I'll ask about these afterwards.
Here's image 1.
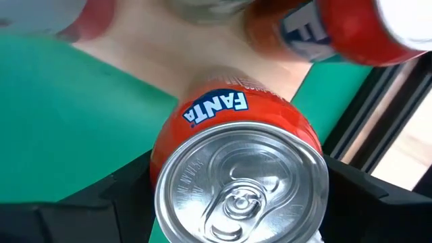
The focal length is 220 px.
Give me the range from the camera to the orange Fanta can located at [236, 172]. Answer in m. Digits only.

0.072

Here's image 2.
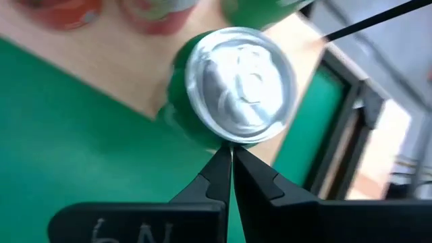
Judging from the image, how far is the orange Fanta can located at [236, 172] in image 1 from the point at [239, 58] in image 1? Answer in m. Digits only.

0.138

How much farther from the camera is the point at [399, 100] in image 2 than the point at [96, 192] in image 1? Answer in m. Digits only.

1.678

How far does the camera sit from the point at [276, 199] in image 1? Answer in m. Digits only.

0.075

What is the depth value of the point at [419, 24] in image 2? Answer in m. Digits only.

1.803

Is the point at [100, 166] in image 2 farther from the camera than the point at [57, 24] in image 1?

yes

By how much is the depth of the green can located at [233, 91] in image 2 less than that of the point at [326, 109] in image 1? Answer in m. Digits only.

0.167

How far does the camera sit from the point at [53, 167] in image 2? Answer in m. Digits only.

0.217

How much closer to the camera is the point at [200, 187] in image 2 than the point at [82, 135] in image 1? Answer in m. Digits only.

0.166

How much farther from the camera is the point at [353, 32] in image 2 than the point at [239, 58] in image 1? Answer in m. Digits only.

0.058

